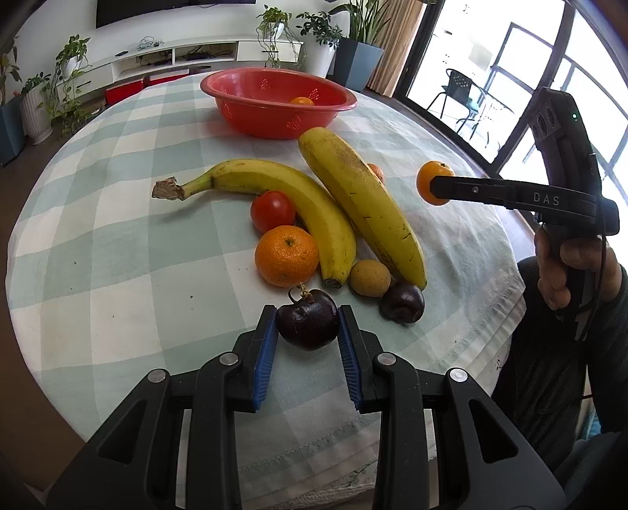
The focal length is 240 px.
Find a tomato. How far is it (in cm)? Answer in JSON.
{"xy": [273, 209], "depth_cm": 16.3}
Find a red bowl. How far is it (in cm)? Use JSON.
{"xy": [265, 112], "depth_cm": 21.2}
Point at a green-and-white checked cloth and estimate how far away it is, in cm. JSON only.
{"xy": [123, 284], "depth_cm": 12.9}
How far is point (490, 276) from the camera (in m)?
0.200
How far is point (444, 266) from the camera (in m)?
0.194
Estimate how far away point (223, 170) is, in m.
0.179
